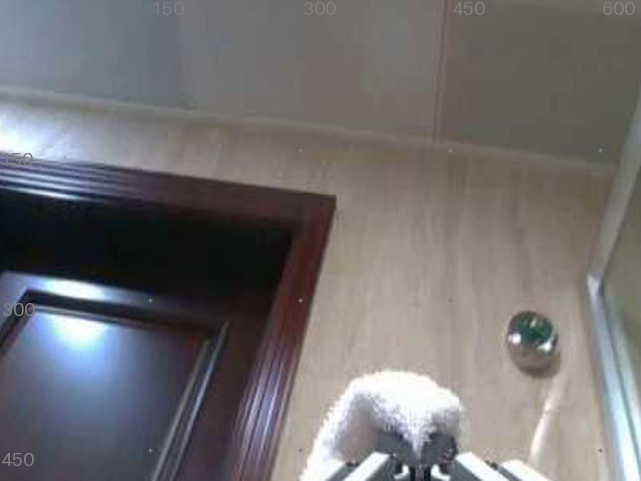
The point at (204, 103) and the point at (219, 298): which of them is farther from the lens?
The point at (204, 103) lies farther out.

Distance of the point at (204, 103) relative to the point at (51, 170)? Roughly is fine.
14in or so.

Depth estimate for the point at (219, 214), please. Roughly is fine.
About 44in from the camera.

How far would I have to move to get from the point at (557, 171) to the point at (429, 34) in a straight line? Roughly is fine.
They're about 16in apart.

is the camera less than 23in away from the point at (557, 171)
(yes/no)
No

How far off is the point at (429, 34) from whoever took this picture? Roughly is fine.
Maybe 46in.

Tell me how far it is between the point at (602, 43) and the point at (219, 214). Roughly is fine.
The distance is about 35in.

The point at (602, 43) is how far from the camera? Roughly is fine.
About 43in.

